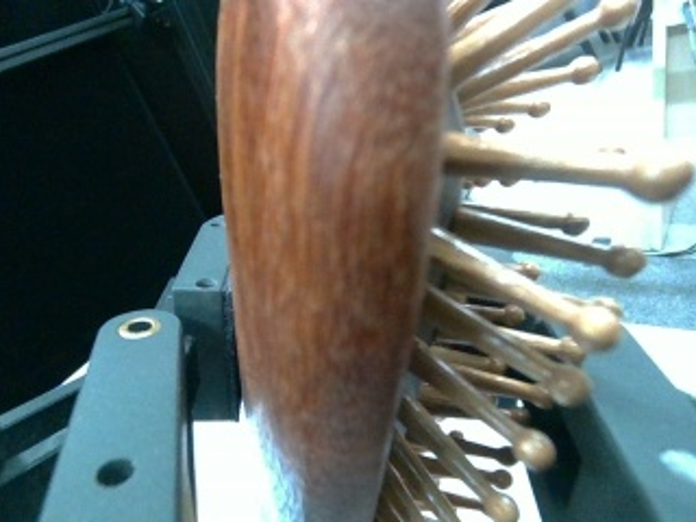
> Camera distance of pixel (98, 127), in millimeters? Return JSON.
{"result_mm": 1073}
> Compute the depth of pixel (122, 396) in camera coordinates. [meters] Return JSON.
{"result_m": 0.062}
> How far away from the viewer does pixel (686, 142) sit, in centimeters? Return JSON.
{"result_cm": 123.4}
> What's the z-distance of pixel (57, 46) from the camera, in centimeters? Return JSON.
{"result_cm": 96.0}
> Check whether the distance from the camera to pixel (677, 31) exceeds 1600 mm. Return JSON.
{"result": false}
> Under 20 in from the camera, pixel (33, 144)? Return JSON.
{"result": false}
